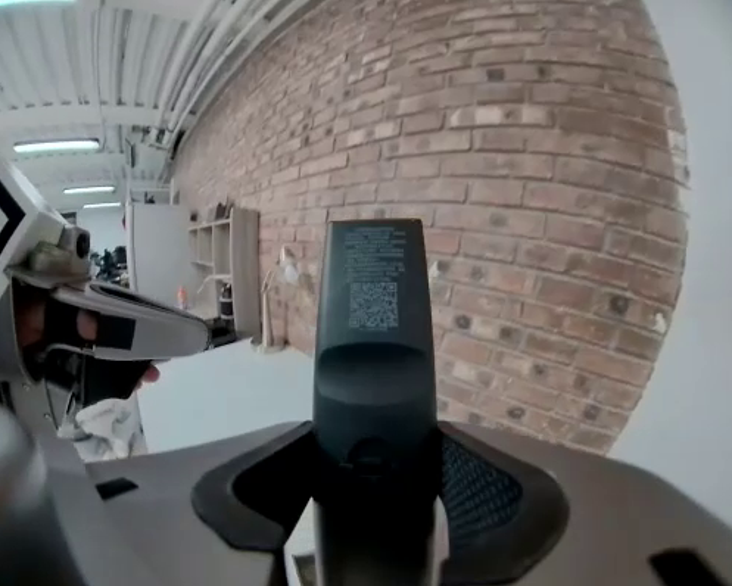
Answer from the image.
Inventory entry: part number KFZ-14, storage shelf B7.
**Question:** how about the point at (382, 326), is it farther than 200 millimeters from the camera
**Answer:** No.

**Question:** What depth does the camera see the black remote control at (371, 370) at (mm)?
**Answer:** The depth is 82 millimeters.

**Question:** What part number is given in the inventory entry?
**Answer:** KFZ-14

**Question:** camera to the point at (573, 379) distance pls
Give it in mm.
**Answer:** Close to 337 millimeters.

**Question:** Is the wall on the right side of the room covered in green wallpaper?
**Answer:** No, the wall is made of exposed brick.

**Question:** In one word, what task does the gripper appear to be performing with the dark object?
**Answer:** Holding

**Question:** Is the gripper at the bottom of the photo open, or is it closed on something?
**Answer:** Closed on a dark object

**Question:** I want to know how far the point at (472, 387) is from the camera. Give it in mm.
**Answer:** That's 478 millimeters.

